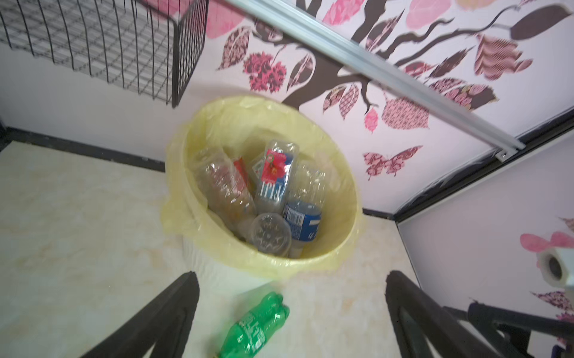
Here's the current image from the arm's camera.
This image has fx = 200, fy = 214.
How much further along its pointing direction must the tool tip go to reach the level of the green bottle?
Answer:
Projected onto the approach axis, the distance from the fingertips to the green bottle comes to 136 mm.
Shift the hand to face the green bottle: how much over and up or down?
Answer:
To face the green bottle head-on, the hand should translate 70 mm left and 315 mm down.
